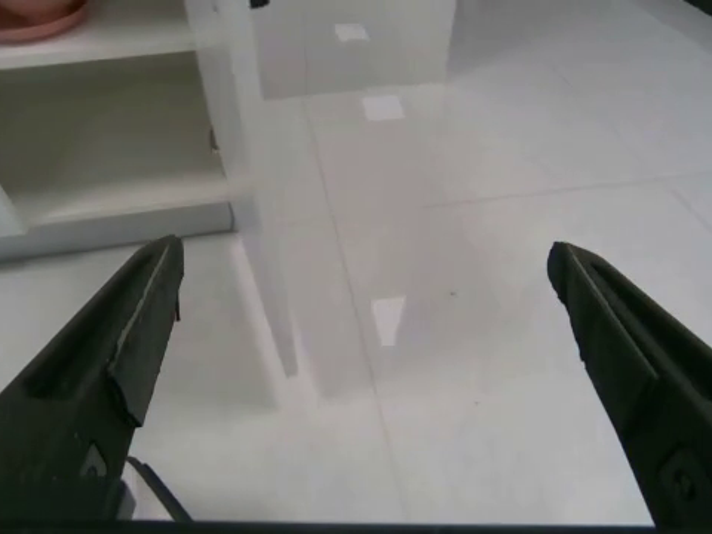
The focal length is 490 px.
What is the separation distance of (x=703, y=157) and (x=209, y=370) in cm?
121.0

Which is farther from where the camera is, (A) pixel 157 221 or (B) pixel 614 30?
(B) pixel 614 30

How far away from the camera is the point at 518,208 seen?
1064 mm

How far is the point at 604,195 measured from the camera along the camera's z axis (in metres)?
1.095

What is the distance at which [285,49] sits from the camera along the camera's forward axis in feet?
4.155

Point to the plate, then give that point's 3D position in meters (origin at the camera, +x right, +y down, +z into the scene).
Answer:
(20, 24), at (-0.486, -0.352, 0.683)

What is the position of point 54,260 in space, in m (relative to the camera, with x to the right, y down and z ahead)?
(-0.607, -0.013, 0.955)

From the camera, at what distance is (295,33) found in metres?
1.255

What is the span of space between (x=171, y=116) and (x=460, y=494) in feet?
2.957

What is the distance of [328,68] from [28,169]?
0.780m

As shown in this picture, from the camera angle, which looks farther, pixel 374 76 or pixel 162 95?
pixel 374 76

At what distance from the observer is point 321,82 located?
1.347m

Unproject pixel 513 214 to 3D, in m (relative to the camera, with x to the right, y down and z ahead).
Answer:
(0.335, -0.111, 1.050)

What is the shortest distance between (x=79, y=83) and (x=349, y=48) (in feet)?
2.237

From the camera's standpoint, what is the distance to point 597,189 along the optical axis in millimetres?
1106

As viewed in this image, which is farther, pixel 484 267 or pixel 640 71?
pixel 640 71

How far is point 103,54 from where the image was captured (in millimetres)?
677

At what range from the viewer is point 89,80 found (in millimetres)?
1118
